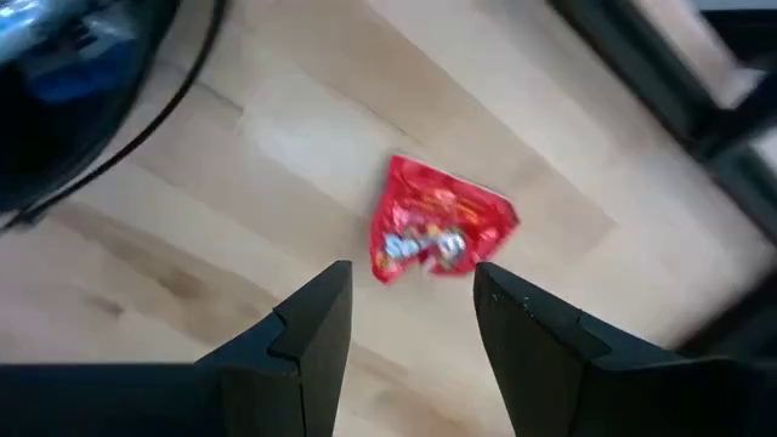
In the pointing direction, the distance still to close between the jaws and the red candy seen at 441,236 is 4.0 inches.
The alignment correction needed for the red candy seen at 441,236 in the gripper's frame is 0.7 inches to the right and 1.1 inches down.
